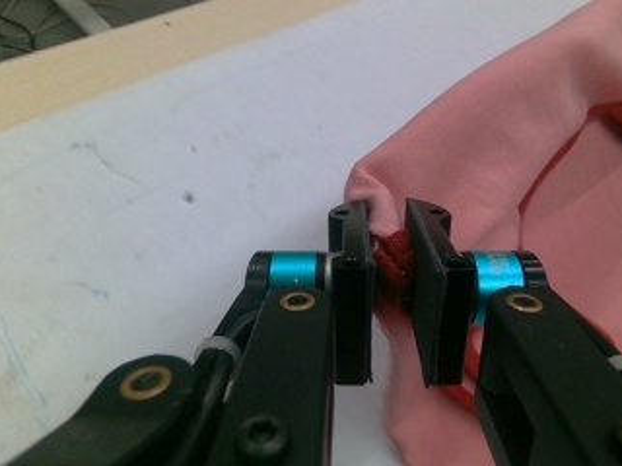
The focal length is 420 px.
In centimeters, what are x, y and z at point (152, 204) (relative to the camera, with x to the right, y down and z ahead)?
(-7.6, -1.4, 21.3)

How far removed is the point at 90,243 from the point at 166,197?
39mm

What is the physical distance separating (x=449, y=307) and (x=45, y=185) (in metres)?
0.211

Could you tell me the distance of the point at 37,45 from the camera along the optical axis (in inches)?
50.43

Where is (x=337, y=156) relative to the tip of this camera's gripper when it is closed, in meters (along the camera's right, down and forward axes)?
(-0.005, -0.050, 0.123)

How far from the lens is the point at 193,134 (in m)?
0.239

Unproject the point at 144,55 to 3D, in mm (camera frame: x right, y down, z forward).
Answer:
(-114, -123, 301)

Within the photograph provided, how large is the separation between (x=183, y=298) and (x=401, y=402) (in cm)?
10.1

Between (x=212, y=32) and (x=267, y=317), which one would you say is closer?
(x=267, y=317)

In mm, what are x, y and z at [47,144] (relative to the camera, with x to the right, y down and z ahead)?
(-136, -46, 231)

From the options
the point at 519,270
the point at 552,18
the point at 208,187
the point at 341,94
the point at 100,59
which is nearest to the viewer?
the point at 519,270

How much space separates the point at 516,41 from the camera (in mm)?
308

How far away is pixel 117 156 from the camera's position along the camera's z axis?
0.228 m

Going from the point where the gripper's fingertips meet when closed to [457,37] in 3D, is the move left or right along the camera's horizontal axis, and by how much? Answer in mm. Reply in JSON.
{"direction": "right", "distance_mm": 90}

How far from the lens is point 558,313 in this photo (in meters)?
0.065

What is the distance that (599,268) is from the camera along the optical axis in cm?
19.9

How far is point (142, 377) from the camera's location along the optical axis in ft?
0.195

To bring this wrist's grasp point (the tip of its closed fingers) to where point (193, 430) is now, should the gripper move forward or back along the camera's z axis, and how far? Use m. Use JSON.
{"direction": "back", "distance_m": 0.057}

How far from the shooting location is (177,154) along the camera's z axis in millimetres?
231

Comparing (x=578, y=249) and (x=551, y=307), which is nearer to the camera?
(x=551, y=307)

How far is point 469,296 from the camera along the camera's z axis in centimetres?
7.8

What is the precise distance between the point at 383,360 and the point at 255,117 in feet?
0.506

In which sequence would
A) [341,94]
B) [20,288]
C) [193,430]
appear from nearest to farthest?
[193,430]
[20,288]
[341,94]

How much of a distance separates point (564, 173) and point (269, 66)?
191 mm

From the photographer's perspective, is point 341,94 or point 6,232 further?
point 341,94

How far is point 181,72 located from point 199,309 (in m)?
0.158

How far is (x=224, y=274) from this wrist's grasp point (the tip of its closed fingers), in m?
0.101
